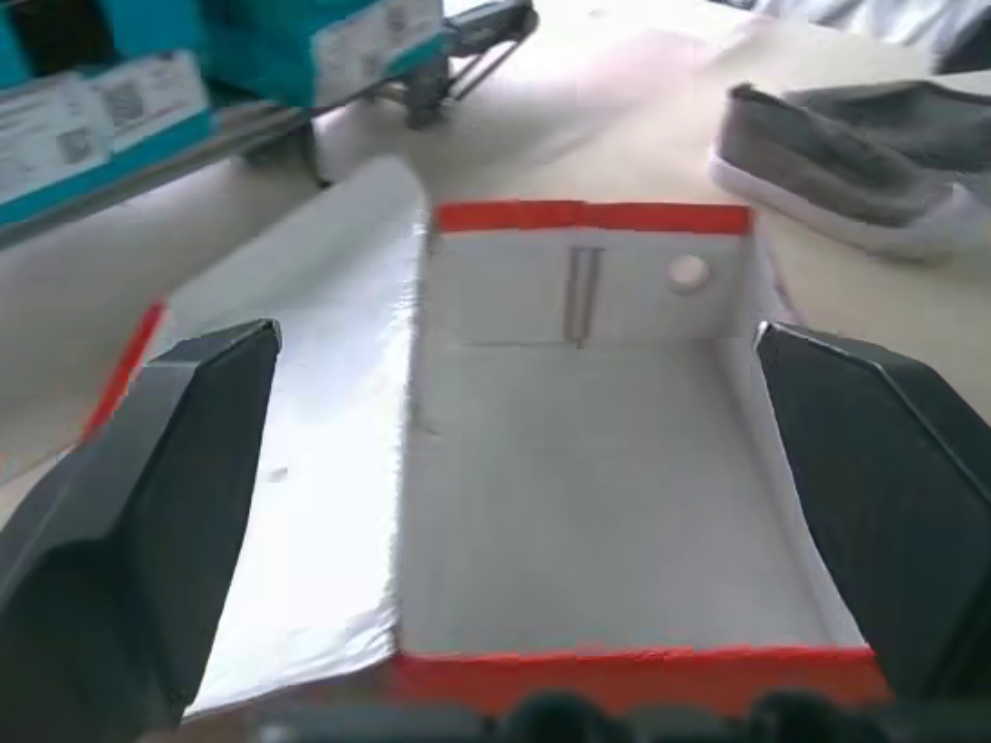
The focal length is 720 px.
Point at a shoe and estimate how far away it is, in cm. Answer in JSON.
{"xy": [783, 156], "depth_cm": 44.0}
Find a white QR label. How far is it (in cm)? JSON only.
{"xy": [29, 136], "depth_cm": 28.7}
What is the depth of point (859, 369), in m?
0.077
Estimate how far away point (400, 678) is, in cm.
15.8
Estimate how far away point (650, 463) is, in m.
0.289
